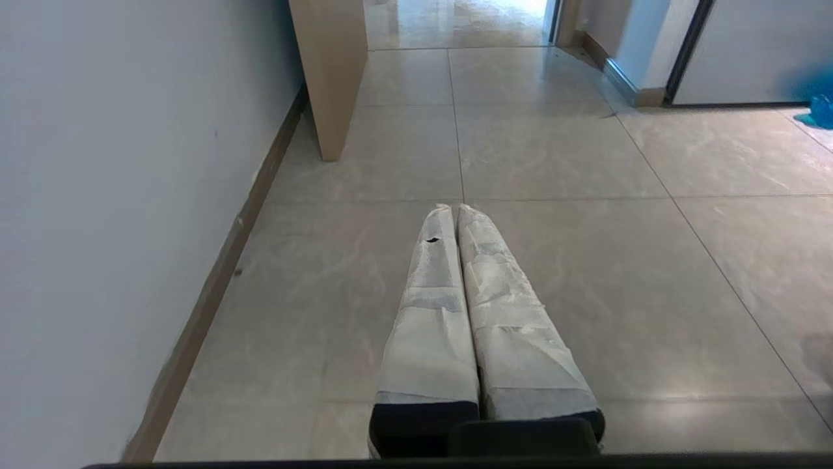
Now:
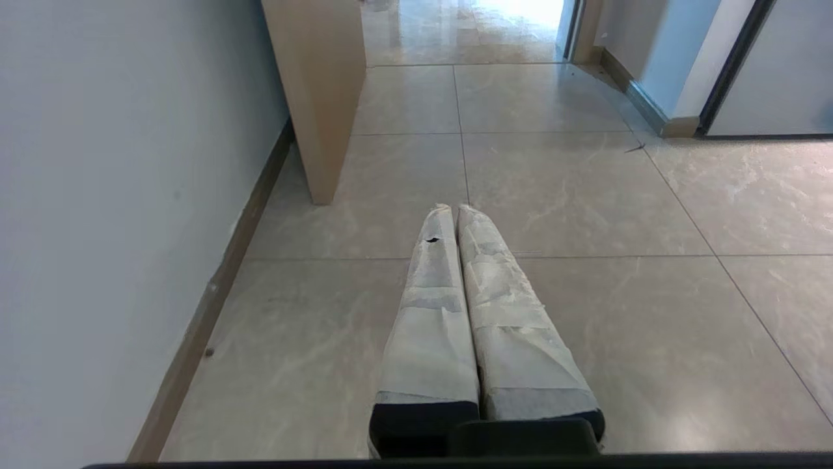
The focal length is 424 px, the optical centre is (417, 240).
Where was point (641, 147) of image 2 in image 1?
[614, 114]
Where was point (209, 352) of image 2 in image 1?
[238, 271]
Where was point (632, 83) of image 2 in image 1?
[609, 61]
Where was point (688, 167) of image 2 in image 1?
[654, 130]
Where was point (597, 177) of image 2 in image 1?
[573, 138]
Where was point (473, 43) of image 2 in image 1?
[466, 30]
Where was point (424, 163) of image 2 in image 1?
[420, 129]
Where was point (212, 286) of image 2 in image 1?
[239, 220]
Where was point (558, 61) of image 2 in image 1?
[544, 45]
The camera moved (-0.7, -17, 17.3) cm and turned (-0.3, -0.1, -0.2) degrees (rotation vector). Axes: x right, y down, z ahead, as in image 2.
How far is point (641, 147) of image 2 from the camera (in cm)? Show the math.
Same point in image 1: (614, 114)
Lens distortion: small
With the camera's turn undone = (614, 114) rotated by (0.3, 0.1, 0.2) degrees = (616, 112)
Parallax in y = 112 - 147 = -35 px
Pixels from centre = 112 - 240 = -128 px
Depth = (focal length · move down - pixels from centre · move ahead) / parallax = (424 · (-17) - (-128) · 17.3) / (-35) = (-7208 - (-2214.4)) / (-35) = -4993.6 / (-35) = 142.7 cm
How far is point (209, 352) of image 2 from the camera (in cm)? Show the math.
Same point in image 1: (238, 271)
Lens distortion: small
With the camera's turn undone = (238, 271) rotated by (0.3, 0.1, 0.2) degrees = (239, 268)
Parallax in y = 268 - 352 = -84 px
Pixels from centre = 268 - 240 = 28 px
Depth = (focal length · move down - pixels from centre · move ahead) / parallax = (424 · (-17) - 28 · 17.3) / (-84) = (-7208 - 484.4) / (-84) = -7692.4 / (-84) = 91.6 cm
